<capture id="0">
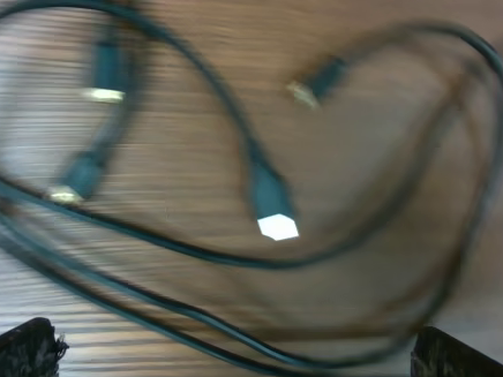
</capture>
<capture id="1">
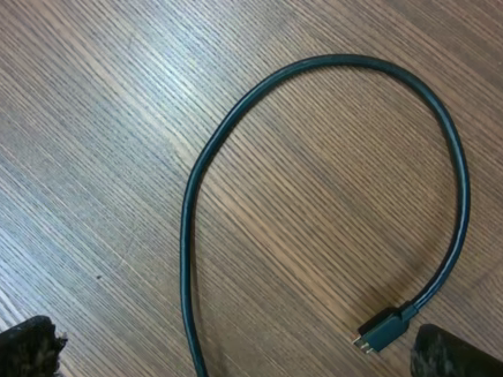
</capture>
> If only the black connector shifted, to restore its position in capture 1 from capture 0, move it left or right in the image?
Right
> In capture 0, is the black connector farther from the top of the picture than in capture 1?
No
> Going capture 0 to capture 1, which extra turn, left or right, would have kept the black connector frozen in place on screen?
Right
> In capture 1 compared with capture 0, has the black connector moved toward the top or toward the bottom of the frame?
Toward the bottom
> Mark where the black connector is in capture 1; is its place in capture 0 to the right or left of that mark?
Left
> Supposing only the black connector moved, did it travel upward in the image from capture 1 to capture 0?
Yes
